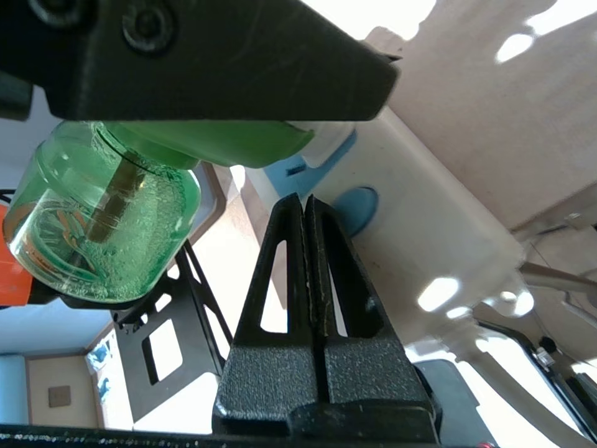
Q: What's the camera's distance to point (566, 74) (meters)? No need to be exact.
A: 0.12 meters
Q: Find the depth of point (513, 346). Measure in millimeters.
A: 582 millimeters
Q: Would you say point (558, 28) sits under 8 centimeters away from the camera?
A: no
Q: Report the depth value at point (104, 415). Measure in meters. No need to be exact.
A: 1.45 meters
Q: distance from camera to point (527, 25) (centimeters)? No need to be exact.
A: 12 centimeters
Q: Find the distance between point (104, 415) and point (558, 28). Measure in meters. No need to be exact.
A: 1.73 meters
